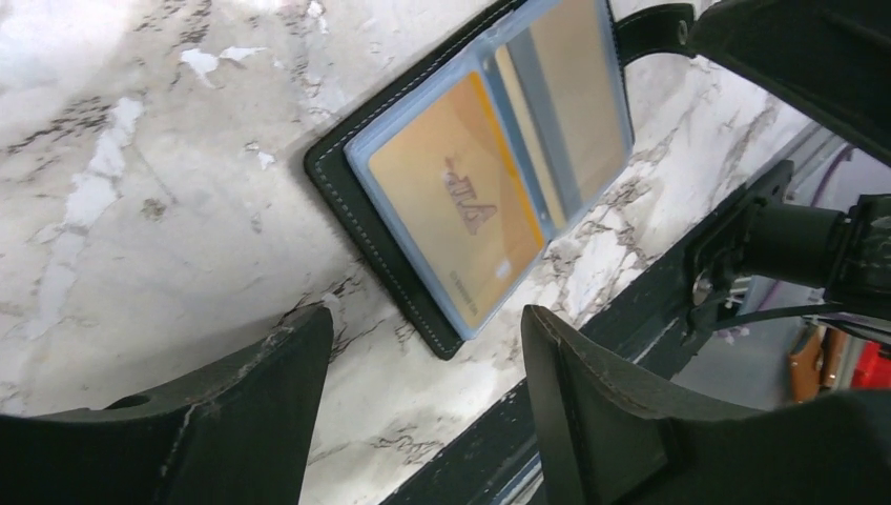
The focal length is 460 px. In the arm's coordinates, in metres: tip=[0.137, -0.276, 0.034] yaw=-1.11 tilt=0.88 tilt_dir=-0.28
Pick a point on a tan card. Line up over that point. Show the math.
Tan card: at (443, 167)
Going straight down, the gripper lands at: (395, 299)
Error right in the image: about 0.018 m
Error up in the image: about 0.046 m
Image right, in the arm's axes = (cos(yaw), sin(yaw)) = (cos(-1.11), sin(-1.11)) = (0.445, -0.896)
Image up, in the arm's axes = (-sin(yaw), cos(yaw)) = (0.896, 0.445)
Move = error right * image right + error up * image up = 0.018 * (0.445, -0.896) + 0.046 * (0.896, 0.445) = (0.049, 0.004) m
New position = tip + move = (0.137, -0.276) + (0.049, 0.004) = (0.186, -0.272) m
Length of the move = sqrt(0.049^2 + 0.004^2) = 0.049 m
Lined up before the move (within 0.02 m)? 0.049 >= 0.02, so no
